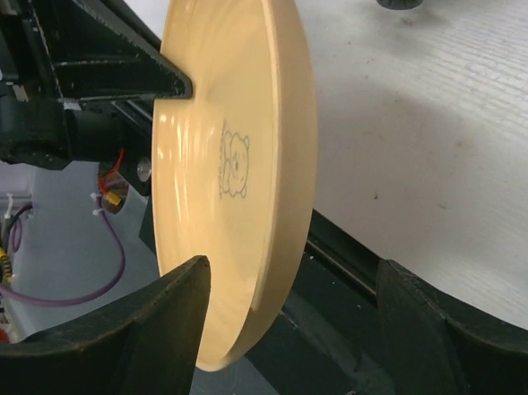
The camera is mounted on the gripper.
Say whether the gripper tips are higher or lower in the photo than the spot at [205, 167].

Lower.

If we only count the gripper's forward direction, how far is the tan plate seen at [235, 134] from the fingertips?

8 centimeters.

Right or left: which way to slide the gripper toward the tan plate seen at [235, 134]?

Left.

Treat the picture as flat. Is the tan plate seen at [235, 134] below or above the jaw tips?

Above.

